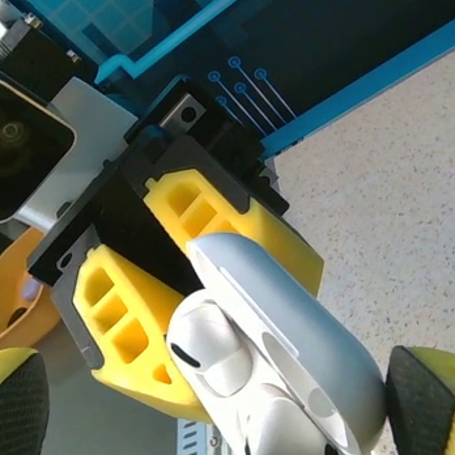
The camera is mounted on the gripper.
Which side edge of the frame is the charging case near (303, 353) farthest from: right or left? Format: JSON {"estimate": "left"}
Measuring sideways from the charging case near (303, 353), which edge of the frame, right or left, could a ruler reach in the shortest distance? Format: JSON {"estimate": "right"}
